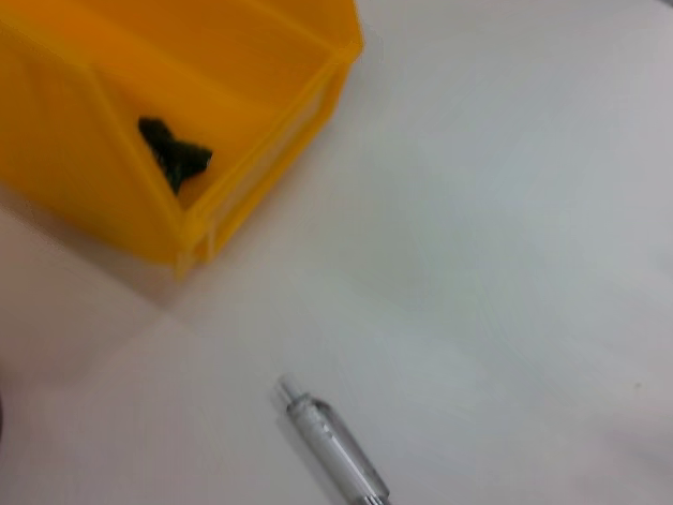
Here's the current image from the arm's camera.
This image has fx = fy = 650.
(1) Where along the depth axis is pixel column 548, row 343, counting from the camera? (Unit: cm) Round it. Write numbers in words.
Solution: thirty-one centimetres
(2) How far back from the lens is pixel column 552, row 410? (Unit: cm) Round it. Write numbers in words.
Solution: twenty-nine centimetres
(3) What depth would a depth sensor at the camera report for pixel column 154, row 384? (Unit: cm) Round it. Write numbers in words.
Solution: twenty-five centimetres
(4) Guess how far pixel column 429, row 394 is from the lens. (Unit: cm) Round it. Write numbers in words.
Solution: twenty-eight centimetres
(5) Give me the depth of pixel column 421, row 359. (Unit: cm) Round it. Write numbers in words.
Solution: twenty-nine centimetres
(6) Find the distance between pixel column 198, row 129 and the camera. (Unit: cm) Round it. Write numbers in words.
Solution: thirty-two centimetres
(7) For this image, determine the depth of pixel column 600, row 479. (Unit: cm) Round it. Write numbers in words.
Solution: twenty-eight centimetres
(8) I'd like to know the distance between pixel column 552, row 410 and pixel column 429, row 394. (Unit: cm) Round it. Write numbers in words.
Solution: six centimetres
